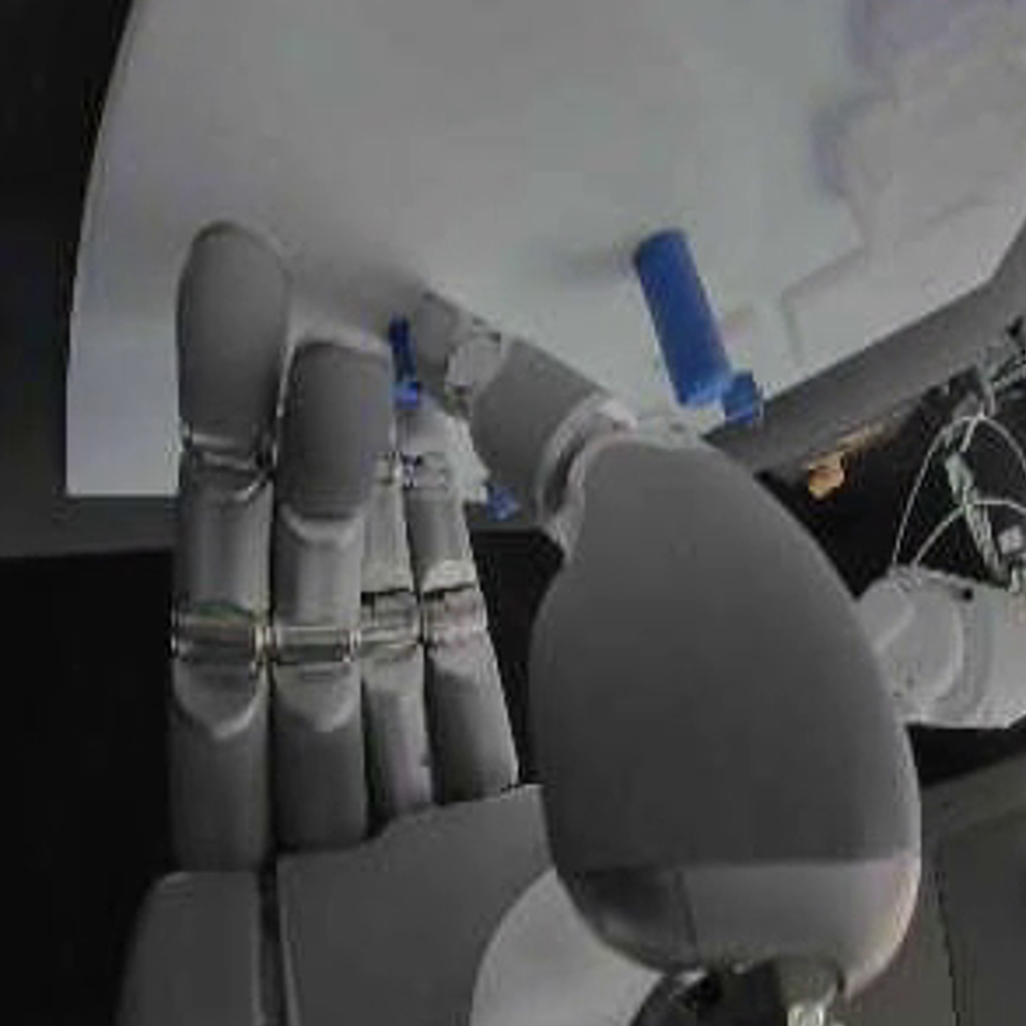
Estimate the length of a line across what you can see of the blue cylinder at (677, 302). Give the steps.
Real size ≈ 4.0 cm
Edge pixels: (655, 237), (710, 400)
Apparent size = √((710 − 655)² + (400 − 237)²) = 172 px
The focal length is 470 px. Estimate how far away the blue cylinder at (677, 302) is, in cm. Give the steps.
Distance = focal length × real size ÷ apparent size = 470 × 4.0 ÷ 172 = 10.9 cm
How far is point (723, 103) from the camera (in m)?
0.09
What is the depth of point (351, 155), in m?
0.08
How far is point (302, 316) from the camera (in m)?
0.11
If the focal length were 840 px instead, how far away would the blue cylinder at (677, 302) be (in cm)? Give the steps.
Distance = focal length × real size ÷ apparent size = 840 × 4.0 ÷ 172 = 19.5 cm
